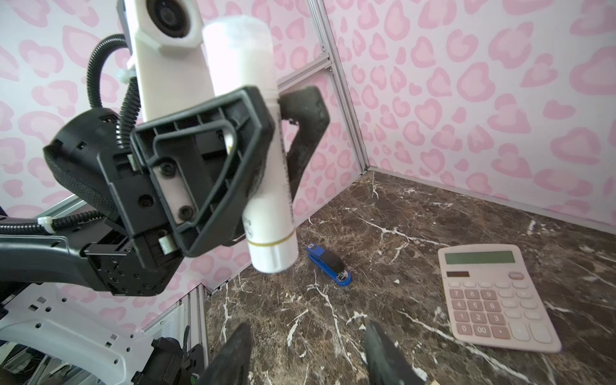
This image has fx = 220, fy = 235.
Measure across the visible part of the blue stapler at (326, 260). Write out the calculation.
Real size ≈ 13.9 cm
Edges: (309, 244), (350, 282)
Size in pixels = √((350 - 309)² + (282 - 244)²) = 56 px
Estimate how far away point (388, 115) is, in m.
0.670
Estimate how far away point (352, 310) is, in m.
0.439
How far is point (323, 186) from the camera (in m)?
0.852
